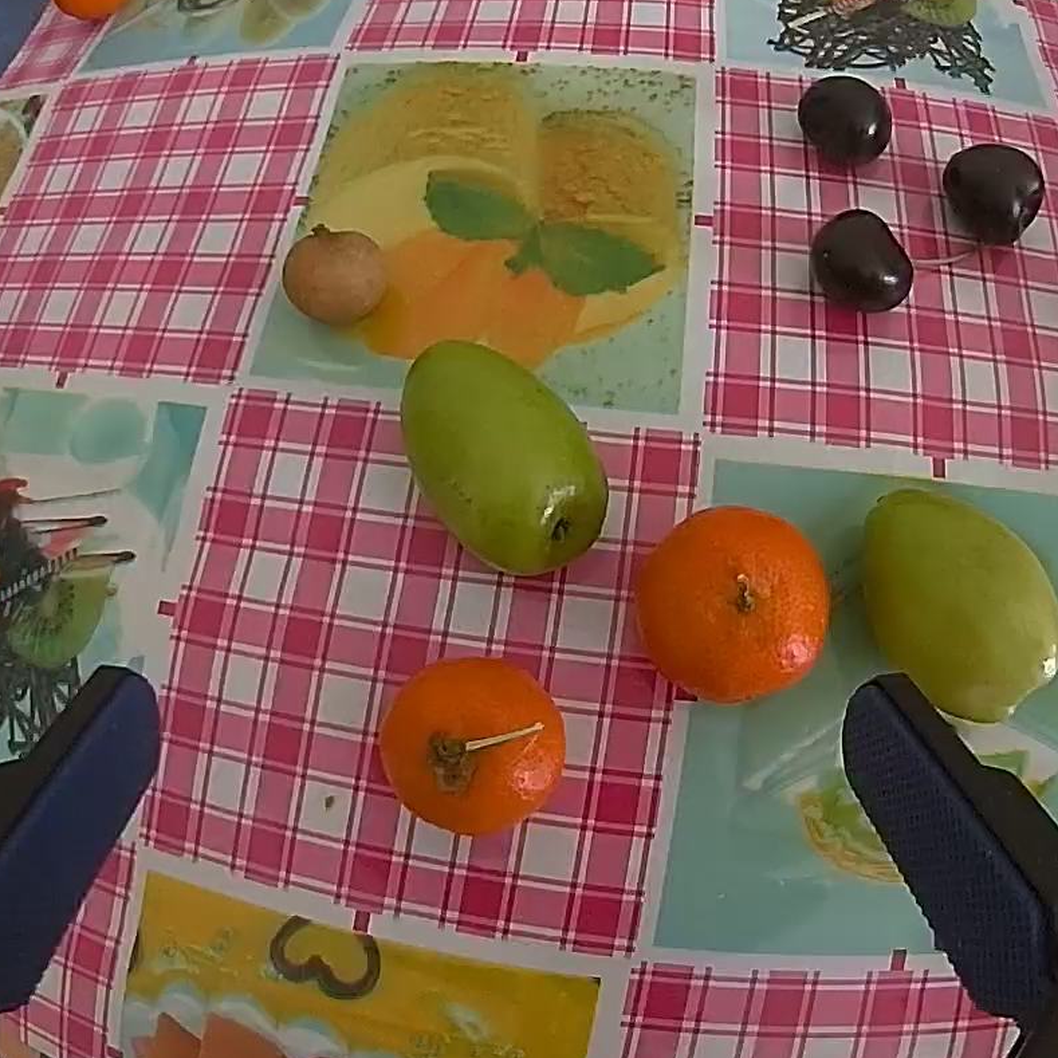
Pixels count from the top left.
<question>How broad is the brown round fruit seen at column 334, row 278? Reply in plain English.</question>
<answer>Somewhere near 2.7 centimetres.</answer>
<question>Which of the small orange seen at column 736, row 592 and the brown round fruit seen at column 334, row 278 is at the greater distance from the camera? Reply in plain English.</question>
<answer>I'd go with the brown round fruit.</answer>
